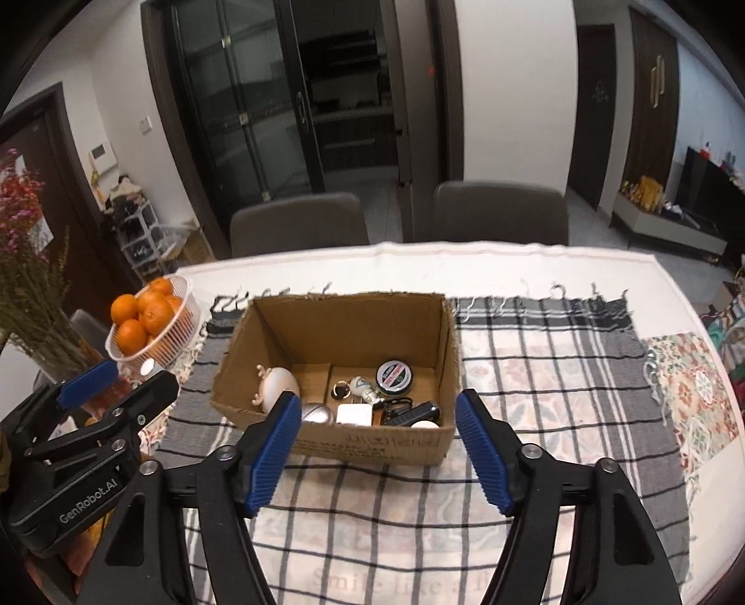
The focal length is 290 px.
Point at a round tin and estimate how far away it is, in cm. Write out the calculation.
Location: (395, 373)
Edges: (375, 378), (412, 378)
Size in pixels = 412 − 375 = 37 px
Real size ≈ 4.8 cm
Distance from the camera = focal length × real size ÷ size in pixels = 290 × 4.8 ÷ 37 = 37.6 cm
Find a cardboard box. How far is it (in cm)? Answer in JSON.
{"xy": [373, 440], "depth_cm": 23.3}
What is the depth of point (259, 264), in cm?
66.6
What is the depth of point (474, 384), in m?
0.386
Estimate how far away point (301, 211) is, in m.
0.644
